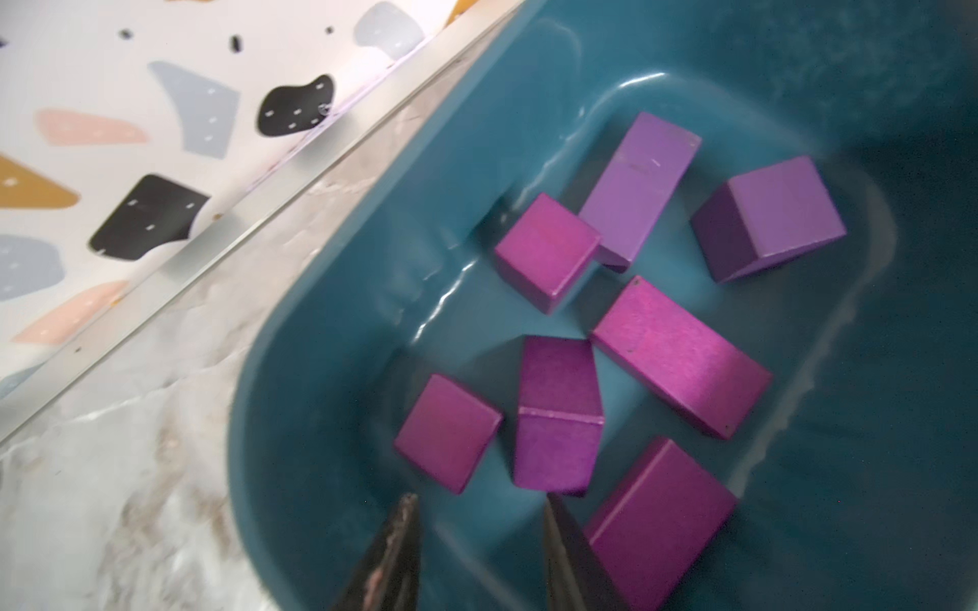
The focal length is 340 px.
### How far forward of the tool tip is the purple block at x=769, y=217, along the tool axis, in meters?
I'd say 0.067 m.

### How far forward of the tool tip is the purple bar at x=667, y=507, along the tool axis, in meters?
I'd say 0.021 m.

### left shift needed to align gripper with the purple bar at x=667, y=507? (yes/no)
no

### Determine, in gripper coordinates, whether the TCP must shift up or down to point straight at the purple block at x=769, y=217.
It's up.

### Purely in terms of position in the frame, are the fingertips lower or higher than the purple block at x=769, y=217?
In the frame, the fingertips appear lower than the purple block at x=769, y=217.

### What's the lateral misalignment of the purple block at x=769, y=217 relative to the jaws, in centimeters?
10.7 cm to the right, roughly.

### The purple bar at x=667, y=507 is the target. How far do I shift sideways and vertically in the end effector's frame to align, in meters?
Shift 0.068 m to the right and 0.029 m down.

